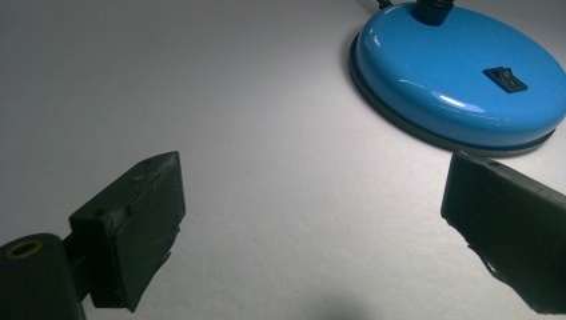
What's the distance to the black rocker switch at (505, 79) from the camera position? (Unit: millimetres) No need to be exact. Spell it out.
one hundred sixty-nine millimetres
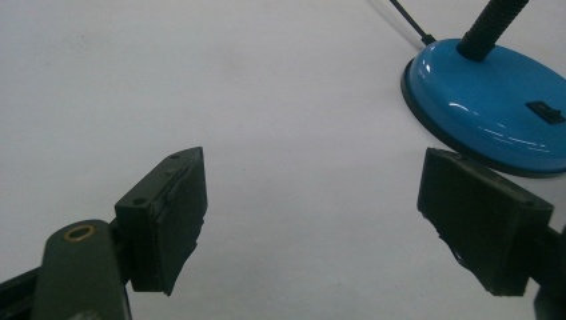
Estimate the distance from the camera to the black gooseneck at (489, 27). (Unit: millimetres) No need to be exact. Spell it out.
two hundred seventeen millimetres
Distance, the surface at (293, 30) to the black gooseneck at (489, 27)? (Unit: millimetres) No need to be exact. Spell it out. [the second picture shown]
one hundred fifty-eight millimetres
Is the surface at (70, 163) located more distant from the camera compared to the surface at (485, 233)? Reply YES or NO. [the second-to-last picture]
YES
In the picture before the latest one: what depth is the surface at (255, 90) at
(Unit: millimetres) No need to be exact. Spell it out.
one hundred eighty millimetres
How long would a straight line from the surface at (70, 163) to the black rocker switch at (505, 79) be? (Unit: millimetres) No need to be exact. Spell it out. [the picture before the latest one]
two hundred forty millimetres
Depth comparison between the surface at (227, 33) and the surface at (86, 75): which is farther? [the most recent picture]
the surface at (227, 33)
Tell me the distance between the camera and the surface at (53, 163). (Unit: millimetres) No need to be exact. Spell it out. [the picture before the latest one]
one hundred thirty-seven millimetres
